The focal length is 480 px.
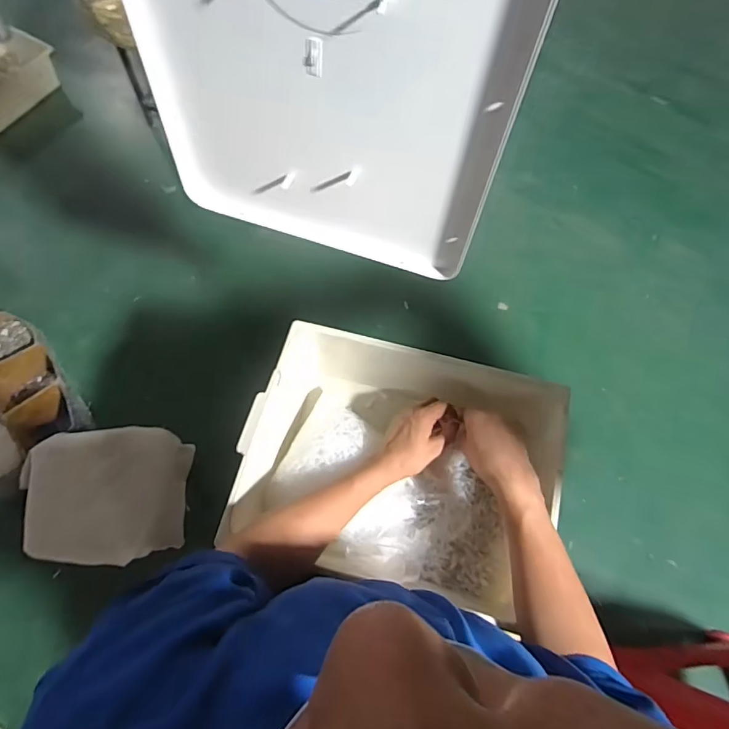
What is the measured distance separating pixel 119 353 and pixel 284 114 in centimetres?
90.9

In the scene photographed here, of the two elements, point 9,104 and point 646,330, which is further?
point 9,104

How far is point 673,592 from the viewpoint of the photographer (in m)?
1.05

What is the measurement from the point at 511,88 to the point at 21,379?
1190mm

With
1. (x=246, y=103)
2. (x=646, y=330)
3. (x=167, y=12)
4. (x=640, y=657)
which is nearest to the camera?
(x=167, y=12)

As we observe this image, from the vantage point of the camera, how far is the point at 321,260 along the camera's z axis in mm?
1335

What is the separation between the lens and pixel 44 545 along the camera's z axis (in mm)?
871

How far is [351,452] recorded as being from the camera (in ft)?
1.97

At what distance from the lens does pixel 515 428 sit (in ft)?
1.86

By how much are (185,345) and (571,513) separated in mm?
1061

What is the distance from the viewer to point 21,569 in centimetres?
100.5

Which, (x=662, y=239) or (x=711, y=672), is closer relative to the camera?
(x=711, y=672)

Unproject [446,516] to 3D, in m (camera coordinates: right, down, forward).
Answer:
(0.104, 0.194, 0.606)

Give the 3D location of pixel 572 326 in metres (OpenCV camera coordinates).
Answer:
(0.531, -0.097, 1.219)

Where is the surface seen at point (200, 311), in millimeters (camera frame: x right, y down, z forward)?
(-444, -143, 1291)

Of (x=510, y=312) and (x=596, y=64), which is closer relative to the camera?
(x=510, y=312)

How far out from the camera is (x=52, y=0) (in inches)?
70.01

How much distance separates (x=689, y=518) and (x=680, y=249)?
2.485ft

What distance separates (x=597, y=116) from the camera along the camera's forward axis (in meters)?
1.72

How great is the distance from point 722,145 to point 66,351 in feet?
6.89

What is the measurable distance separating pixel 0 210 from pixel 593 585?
1.87 metres

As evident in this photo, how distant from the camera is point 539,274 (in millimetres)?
1247

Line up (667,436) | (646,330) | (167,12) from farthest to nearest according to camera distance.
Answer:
(646,330)
(667,436)
(167,12)
